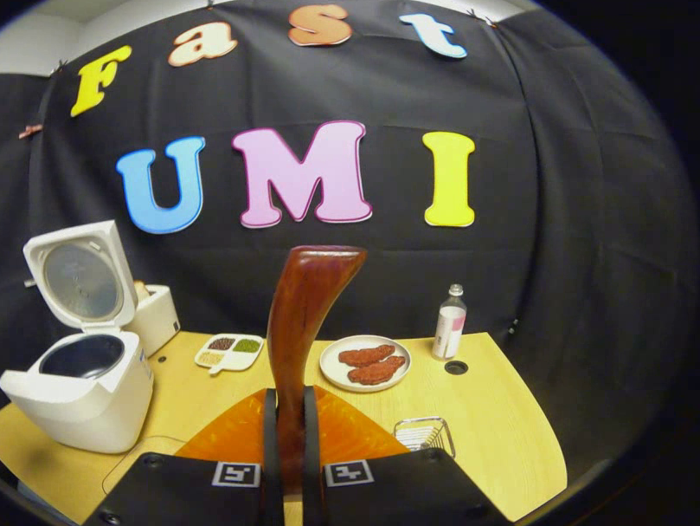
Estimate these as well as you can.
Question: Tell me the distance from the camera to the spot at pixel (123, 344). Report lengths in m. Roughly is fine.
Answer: 0.37 metres

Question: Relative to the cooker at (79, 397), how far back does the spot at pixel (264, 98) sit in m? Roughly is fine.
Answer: 0.44 metres

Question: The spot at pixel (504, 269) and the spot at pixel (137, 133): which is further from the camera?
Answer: the spot at pixel (504, 269)

